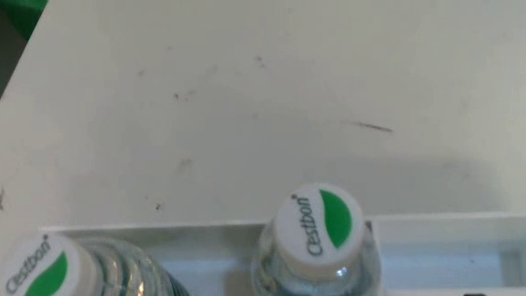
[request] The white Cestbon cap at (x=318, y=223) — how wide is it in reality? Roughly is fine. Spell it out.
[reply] Thirty-three millimetres.
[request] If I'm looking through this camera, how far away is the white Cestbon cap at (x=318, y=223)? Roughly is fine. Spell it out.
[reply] One hundred ninety-two millimetres.
